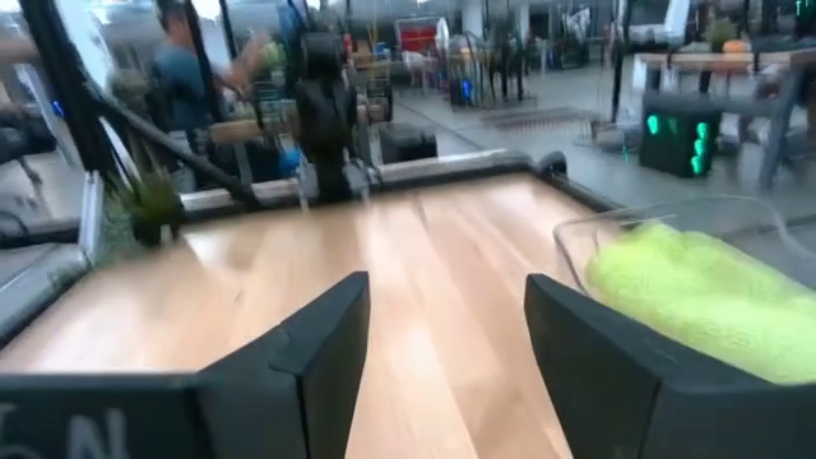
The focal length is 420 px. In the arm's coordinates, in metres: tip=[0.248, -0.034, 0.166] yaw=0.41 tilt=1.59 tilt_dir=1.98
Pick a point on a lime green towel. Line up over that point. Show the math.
Lime green towel: at (695, 293)
Going straight down, the gripper lands: below the image
Offset right in the image ≈ 0.135 m
Offset up in the image ≈ 0.099 m
Image right, in the arm's axes = (cos(yaw), sin(yaw)) = (cos(0.41), sin(0.41)) = (0.917, 0.399)
Image up, in the arm's axes = (-sin(yaw), cos(yaw)) = (-0.399, 0.917)
Move = offset right × image right + offset up × image up = 0.135 × (0.917, 0.399) + 0.099 × (-0.399, 0.917) = (0.084, 0.145) m
Goal = tip + move = (0.248, -0.034) + (0.084, 0.145) = (0.332, 0.111) m
Length of the move = √(0.084² + 0.145²) = 0.168 m
Lined up to begin with (within 0.02 m)? 0.168 ≥ 0.02, so no
